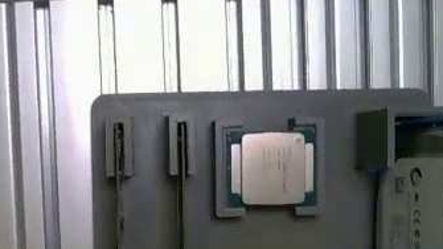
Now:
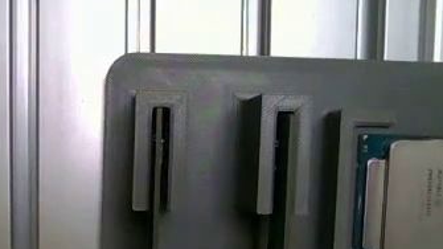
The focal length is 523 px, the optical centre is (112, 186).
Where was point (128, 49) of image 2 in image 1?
[102, 92]
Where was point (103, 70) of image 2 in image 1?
[89, 105]
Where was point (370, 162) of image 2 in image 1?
[232, 146]
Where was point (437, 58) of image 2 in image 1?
[273, 87]
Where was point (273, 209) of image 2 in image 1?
[178, 172]
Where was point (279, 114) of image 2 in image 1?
[178, 123]
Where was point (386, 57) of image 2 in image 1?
[245, 88]
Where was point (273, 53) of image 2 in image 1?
[182, 90]
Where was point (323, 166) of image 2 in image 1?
[211, 150]
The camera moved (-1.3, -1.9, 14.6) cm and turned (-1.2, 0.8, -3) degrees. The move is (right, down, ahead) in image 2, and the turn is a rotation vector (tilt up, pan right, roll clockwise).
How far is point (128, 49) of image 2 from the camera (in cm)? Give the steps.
Match in image 1: (102, 92)
Lens distortion: small
Corrected for the turn = (102, 92) rotated by (1.2, -0.8, 3) degrees = (100, 80)
Parallax in y = 80 - 49 = 31 px
Pixels from centre = 80 - 186 = -106 px
Depth = (focal length * move down - pixels from centre * move ahead) / parallax = (523 * (-1.9) - (-106) * 14.6) / 31 = (-993.7 - (-1547.6)) / 31 = 553.9 / 31 = 17.9 cm
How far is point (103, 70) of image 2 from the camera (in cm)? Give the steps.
Match in image 1: (89, 105)
Lens distortion: small
Corrected for the turn = (89, 105) rotated by (1.2, -0.8, 3) degrees = (86, 92)
Parallax in y = 92 - 70 = 22 px
Pixels from centre = 92 - 186 = -94 px
Depth = (focal length * move down - pixels from centre * move ahead) / parallax = (523 * (-1.9) - (-94) * 14.6) / 22 = (-993.7 - (-1372.4)) / 22 = 378.7 / 22 = 17.2 cm
